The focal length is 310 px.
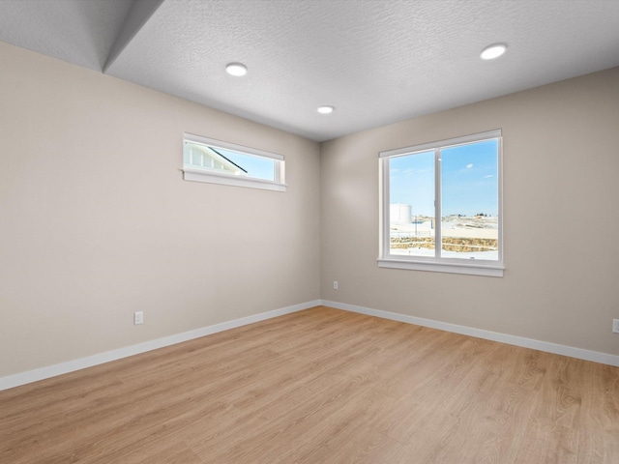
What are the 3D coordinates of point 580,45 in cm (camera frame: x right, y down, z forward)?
(206, -141, 232)

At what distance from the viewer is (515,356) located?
9.20 ft

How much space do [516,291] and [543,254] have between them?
44 cm

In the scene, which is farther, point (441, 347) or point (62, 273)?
point (441, 347)

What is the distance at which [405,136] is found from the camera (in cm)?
392

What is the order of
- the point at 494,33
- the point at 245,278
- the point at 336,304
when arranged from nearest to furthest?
the point at 494,33
the point at 245,278
the point at 336,304

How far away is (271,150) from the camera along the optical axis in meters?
4.15

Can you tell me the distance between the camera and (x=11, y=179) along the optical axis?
7.54 feet

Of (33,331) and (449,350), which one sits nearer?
(33,331)

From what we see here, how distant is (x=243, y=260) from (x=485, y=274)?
2766 mm

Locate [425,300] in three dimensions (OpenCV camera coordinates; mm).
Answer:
(1409, 831, 3729)

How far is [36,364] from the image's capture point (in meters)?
2.38

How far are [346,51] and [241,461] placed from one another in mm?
2772

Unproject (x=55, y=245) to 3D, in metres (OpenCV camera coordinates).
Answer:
(-2.06, 0.11, 2.48)

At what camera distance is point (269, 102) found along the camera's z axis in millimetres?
3355

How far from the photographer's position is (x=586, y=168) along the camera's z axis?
2.74 m

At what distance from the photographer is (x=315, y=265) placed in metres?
4.80

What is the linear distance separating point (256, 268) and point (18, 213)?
233 cm

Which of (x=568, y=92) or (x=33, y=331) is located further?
(x=568, y=92)

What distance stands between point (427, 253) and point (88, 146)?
3734 millimetres

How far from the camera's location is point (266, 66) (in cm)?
260

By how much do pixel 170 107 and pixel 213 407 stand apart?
2827 mm

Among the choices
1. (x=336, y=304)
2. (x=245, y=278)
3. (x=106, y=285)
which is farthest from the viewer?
(x=336, y=304)
